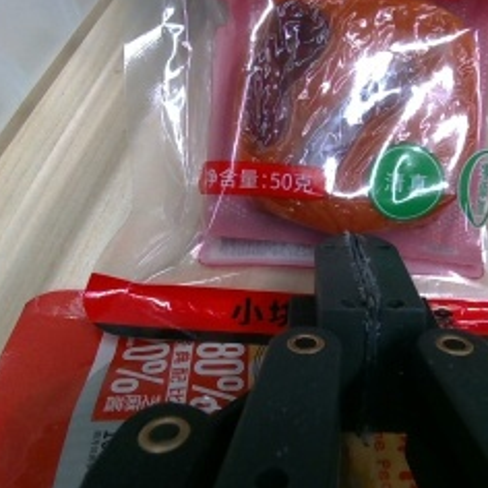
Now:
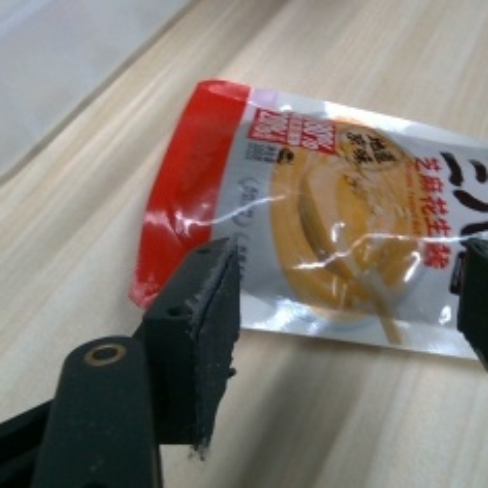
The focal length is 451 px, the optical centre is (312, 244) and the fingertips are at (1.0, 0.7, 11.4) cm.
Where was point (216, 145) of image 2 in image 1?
[34, 452]
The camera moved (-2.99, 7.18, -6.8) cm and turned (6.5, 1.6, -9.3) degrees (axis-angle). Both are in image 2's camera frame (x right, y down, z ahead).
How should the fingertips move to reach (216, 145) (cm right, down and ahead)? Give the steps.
Same point in image 1: (34, 452)
Lens distortion: small
With the camera's turn undone = (34, 452) rotated by (-6.5, -1.6, 9.3) degrees = (-37, 468)
Parallax in y = 468 − 145 = 323 px
Pixels from centre = 468 − 244 = 224 px
Depth = (focal length × move down − pixels from centre × move ahead) ÷ parallax = (451 × 7.18 − 224 × (-6.8)) ÷ 323 = (3238.18 − (-1523.2)) ÷ 323 = 4761.38 ÷ 323 = 14.7 cm
Right of the camera = (x − centre x) × depth ÷ focal length = (216 − 312) × 14.7 ÷ 451 = -3.1 cm
Down from the camera = (y − centre y) × depth ÷ focal length = (145 − 244) × 14.7 ÷ 451 = -3.2 cm
From the fingertips = (right, down, depth) − fingertips = (-3.1, -3.2, 14.7) − (1.0, 0.7, 11.4) = (-4.1, -3.9, 3.3) cm
Between the fingers? no
